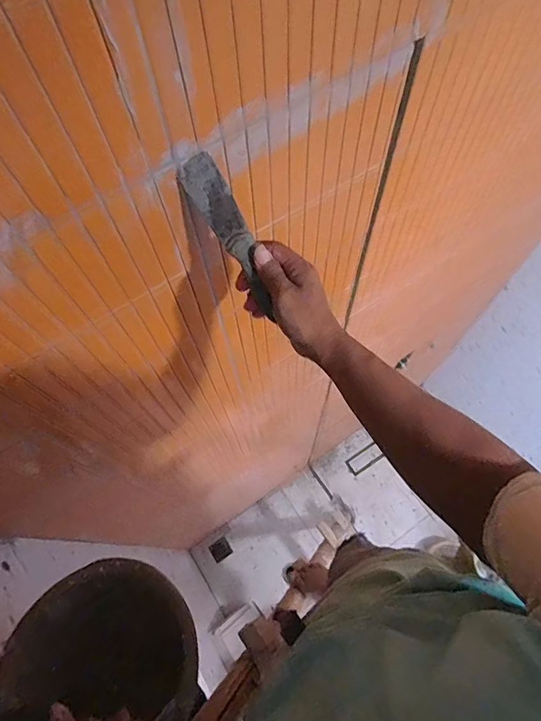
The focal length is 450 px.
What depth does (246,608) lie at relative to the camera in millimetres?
2421

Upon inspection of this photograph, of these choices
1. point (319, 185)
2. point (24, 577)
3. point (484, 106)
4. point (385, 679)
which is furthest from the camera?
point (484, 106)

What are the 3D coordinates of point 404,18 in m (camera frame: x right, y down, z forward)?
(0.134, -0.341, 0.446)

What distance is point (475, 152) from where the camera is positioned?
1.410 m

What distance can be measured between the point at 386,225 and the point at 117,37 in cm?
135.3

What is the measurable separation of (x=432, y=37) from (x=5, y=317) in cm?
55.1

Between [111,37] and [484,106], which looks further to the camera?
[484,106]

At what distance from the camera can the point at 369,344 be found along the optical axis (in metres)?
2.044

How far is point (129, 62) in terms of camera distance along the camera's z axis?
0.328 m

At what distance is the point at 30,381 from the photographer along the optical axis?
0.555 m

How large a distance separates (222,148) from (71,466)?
4.087 feet

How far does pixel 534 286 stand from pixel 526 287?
46 mm

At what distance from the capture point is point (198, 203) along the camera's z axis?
1.473 feet

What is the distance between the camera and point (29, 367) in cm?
53.4

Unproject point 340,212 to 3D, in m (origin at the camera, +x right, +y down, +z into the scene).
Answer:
(0.106, -0.222, 0.671)

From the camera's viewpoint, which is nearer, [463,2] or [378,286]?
[463,2]

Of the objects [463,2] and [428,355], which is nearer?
[463,2]

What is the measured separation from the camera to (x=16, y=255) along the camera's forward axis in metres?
0.403

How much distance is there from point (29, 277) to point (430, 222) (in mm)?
1560

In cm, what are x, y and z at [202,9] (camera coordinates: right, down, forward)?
(-5.0, -25.7, 32.9)

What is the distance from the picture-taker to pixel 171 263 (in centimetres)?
53.4

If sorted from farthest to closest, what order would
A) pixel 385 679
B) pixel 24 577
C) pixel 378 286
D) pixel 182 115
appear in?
pixel 378 286, pixel 24 577, pixel 182 115, pixel 385 679

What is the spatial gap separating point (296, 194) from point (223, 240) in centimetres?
15.1
